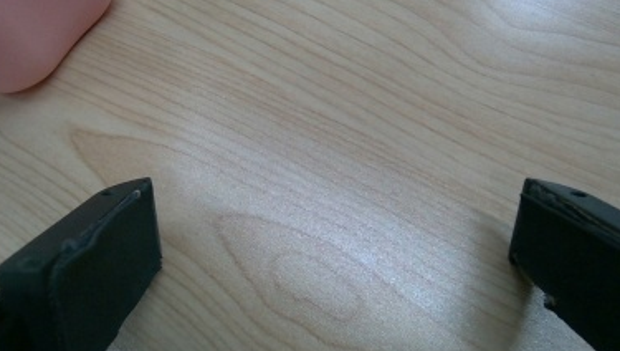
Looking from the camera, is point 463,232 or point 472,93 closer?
point 463,232

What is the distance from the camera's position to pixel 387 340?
8.8 centimetres

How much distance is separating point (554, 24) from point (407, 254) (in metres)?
0.11

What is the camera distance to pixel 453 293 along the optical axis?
9.3 centimetres

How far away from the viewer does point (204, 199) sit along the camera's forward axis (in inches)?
4.06

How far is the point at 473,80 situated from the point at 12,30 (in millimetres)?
143

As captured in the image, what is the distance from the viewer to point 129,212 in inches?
2.81

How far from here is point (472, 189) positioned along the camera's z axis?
106mm

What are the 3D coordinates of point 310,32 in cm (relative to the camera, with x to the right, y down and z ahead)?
(0.0, -5.3, 13.2)

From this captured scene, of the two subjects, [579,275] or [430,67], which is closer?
[579,275]

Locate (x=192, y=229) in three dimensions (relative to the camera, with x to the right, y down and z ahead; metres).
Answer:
(-0.033, 0.015, 0.099)

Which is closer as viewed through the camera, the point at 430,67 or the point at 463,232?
the point at 463,232

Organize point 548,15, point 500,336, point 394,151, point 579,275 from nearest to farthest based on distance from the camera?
point 579,275
point 500,336
point 394,151
point 548,15

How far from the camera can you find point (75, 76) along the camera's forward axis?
122 mm

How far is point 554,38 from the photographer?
0.435 feet

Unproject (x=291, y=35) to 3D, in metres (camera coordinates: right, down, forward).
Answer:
(-0.007, -0.051, 0.131)

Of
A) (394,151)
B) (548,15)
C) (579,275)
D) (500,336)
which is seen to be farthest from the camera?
(548,15)

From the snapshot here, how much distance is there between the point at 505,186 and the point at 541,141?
0.02 meters

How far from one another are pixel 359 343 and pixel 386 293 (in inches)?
0.54

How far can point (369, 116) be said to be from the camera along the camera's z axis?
4.58 inches

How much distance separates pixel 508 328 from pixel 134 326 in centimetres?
9.3

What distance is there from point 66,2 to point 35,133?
0.144 ft

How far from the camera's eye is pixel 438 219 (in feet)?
0.33
